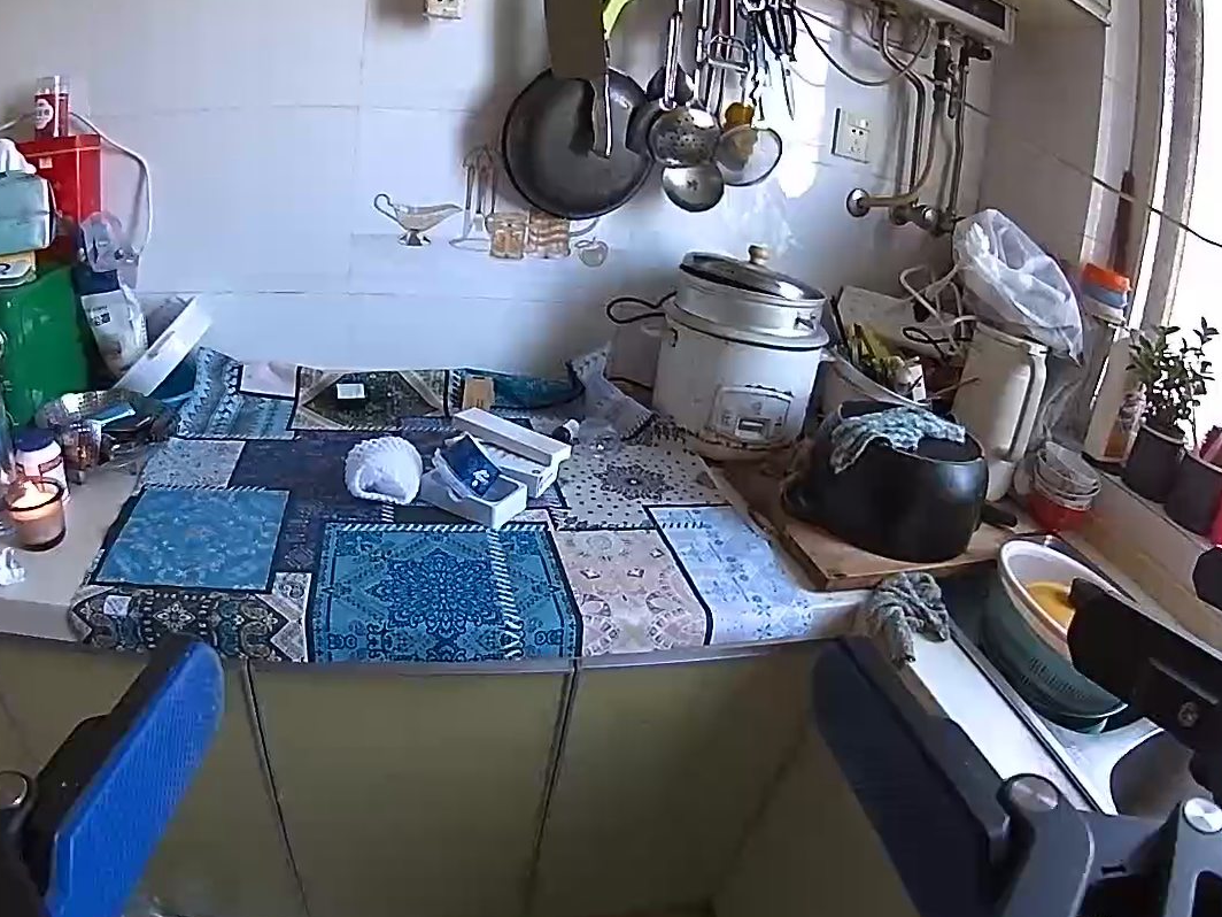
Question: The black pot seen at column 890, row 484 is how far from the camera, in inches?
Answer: about 28.6 inches

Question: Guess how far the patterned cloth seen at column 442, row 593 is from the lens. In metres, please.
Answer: about 0.664 metres

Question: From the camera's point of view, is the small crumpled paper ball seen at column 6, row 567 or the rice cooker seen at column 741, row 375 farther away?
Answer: the rice cooker

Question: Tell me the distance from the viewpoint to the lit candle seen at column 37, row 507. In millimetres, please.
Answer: about 611 millimetres

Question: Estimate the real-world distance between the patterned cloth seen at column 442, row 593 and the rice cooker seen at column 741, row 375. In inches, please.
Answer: about 19.9 inches

